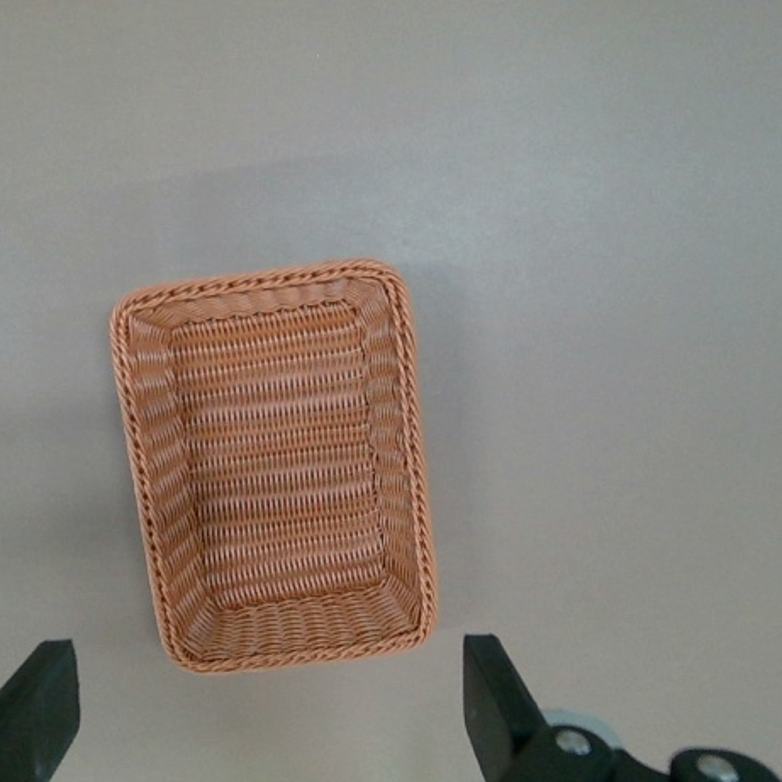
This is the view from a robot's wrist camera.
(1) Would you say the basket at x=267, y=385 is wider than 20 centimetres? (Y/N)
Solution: Y
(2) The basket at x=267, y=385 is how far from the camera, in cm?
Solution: about 59.2 centimetres
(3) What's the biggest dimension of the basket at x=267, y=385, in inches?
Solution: about 13.2 inches
